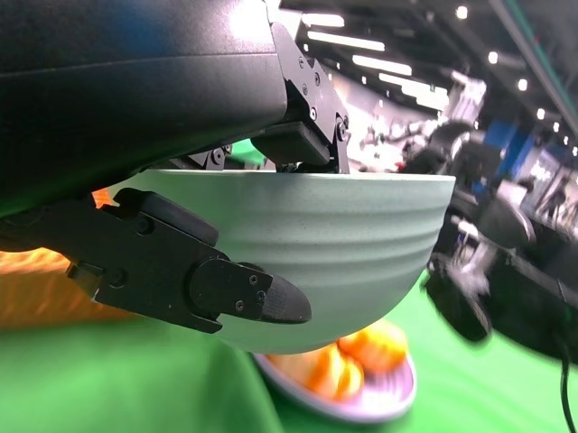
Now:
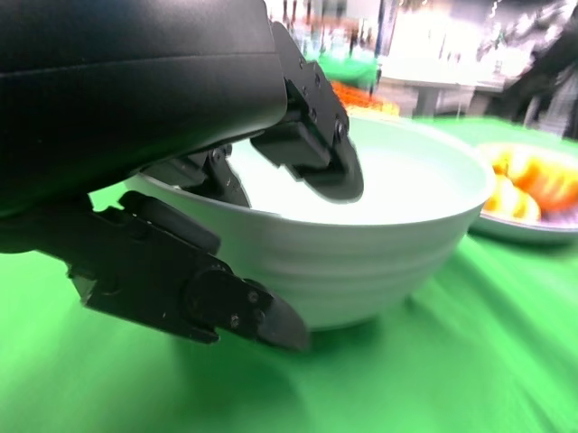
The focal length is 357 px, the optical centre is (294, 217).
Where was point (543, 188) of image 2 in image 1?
[369, 354]
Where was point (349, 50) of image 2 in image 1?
hidden
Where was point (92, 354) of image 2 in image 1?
out of view
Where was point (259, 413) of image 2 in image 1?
out of view
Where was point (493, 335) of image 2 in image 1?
out of view
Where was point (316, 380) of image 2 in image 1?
out of view
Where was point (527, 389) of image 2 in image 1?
out of view
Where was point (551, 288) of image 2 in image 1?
out of view
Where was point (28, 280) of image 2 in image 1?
out of view
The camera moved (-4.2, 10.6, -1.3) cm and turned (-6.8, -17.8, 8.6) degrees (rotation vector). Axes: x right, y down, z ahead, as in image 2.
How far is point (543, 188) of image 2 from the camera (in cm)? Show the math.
Same point in image 1: (369, 354)
Lens distortion: small
With the camera's turn undone = (369, 354) rotated by (6.8, 17.8, -8.6) degrees = (511, 299)
Disparity in y = 299 - 188 = 111 px
Pixels from centre = 299 - 217 = 82 px
Depth = (focal length * move down - pixels from centre * move ahead) / disparity = (357 * 10.6 - 82 * (-1.3)) / 111 = (3784.2 - (-106.6)) / 111 = 3890.8 / 111 = 35.1 cm
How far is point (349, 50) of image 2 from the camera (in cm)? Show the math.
Same point in image 1: hidden, so can't triangulate
Estimated depth: about 110.0 cm
